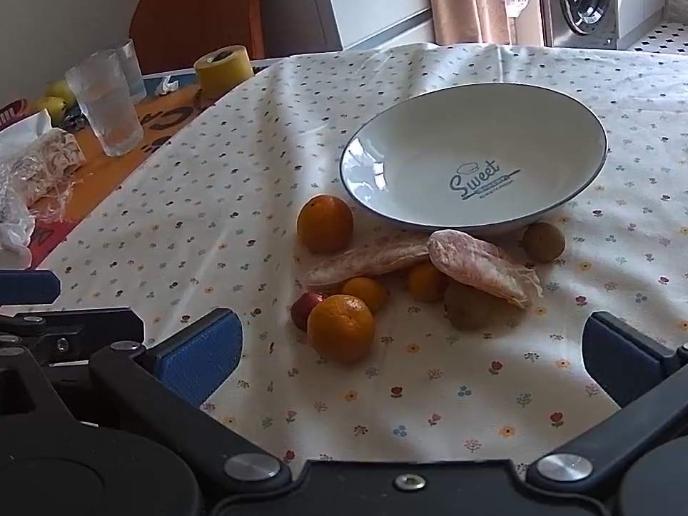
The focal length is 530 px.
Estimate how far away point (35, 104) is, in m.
0.791
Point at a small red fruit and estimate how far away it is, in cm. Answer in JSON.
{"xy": [305, 305], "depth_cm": 32.2}
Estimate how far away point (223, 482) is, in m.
0.052
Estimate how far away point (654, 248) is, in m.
0.336
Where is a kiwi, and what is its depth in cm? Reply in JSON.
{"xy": [467, 305], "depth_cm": 30.7}
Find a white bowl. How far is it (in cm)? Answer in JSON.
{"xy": [487, 157], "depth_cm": 45.2}
